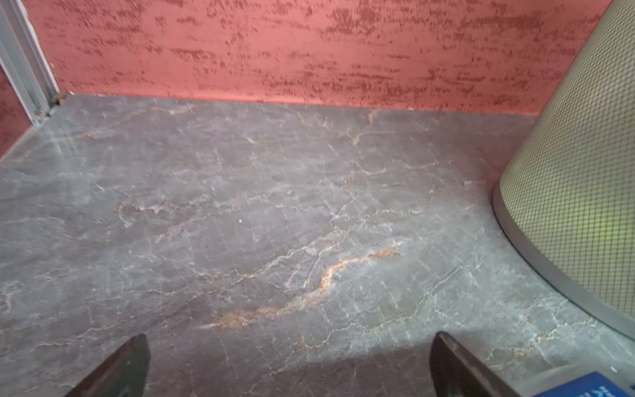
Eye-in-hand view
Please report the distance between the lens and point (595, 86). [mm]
approx. 228 mm
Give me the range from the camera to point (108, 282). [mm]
approx. 197 mm
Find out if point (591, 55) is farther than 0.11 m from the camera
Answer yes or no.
yes
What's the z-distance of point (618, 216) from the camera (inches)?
approx. 8.9 in
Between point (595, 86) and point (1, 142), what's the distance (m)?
approx. 0.604 m
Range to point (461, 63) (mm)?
approx. 459 mm
